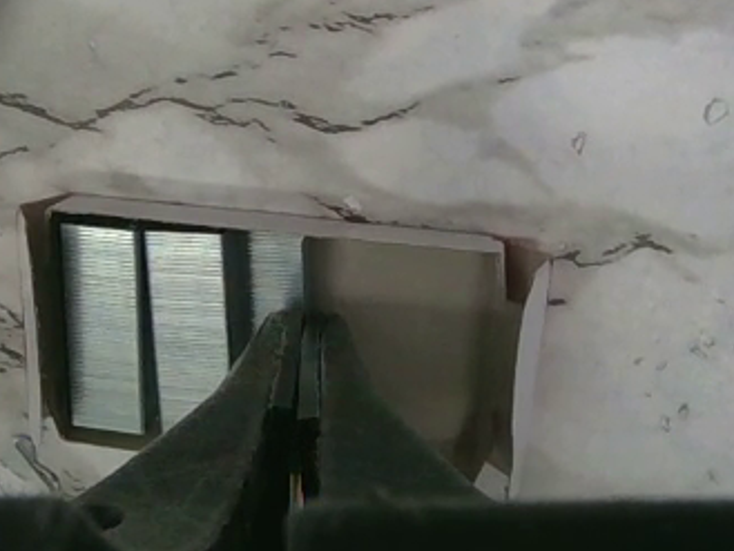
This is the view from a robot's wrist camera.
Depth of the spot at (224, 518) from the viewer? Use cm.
approx. 7.3cm

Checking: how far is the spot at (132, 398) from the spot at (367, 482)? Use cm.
approx. 8.3cm

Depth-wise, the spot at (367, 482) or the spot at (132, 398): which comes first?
the spot at (367, 482)

